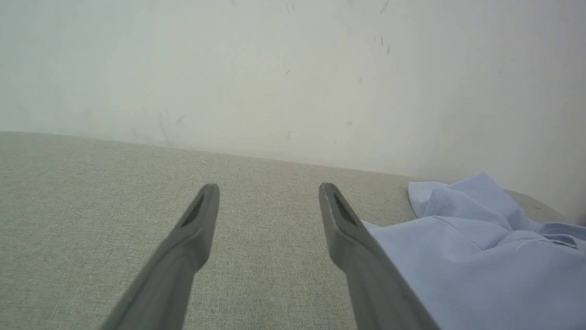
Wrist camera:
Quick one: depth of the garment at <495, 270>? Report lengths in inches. 7.8 inches
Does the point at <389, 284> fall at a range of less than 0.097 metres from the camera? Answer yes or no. yes
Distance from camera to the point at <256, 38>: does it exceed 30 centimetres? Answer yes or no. yes
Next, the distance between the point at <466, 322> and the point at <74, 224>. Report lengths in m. 0.342 metres
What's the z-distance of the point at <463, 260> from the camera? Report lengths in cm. 21.1 centimetres
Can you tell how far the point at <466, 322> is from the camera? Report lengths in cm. 19.2 centimetres
